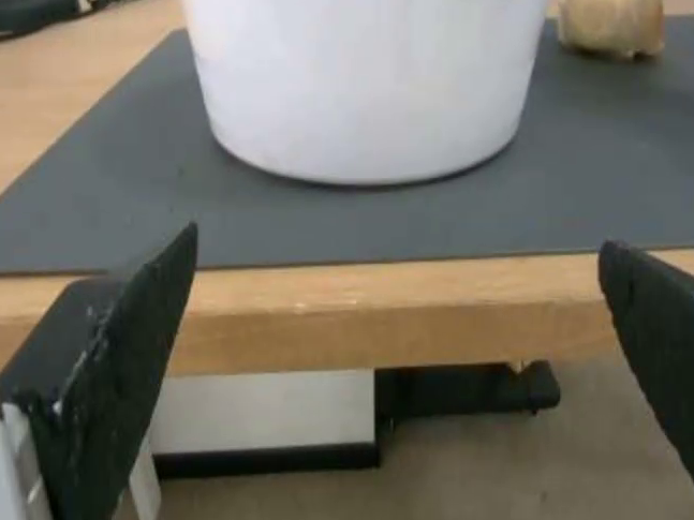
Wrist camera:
Prompt: 0.5 m: is pixel (590, 449) farther than that from the camera? Yes or no?
Response: Yes

Prompt: what is distance of pixel (607, 205) to the camera
[m] Roughly is fine. Use a full sentence.
Response: Pixel (607, 205) is at a depth of 0.24 m.

Prompt: At which pixel can you see the bowl, and how far away, in m? If something is missing from the image, reply 'None'.
Response: (362, 41), 0.21 m

